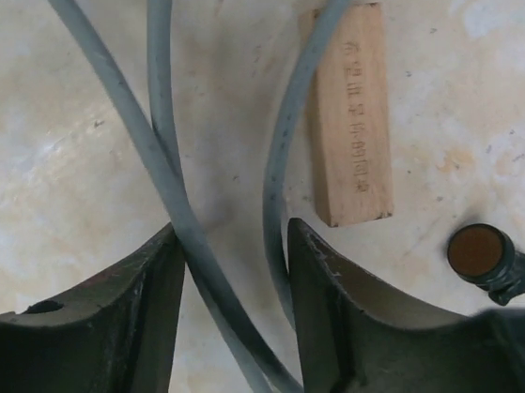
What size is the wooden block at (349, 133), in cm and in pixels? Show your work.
True size ≈ 7.1 cm
Opposite edges: (343, 17), (354, 222)
Size in the image = sqrt((354 - 343)^2 + (222 - 17)^2) = 205 px
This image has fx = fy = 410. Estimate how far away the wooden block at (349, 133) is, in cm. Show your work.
Depth = focal length * true size / size in the image = 410 * 7.1 / 205 = 14.2 cm
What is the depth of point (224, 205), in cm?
15.3
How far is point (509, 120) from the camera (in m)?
0.16
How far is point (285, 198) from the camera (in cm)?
15.6
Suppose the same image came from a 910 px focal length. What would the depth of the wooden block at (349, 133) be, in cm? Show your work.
Depth = focal length * true size / size in the image = 910 * 7.1 / 205 = 31.5 cm
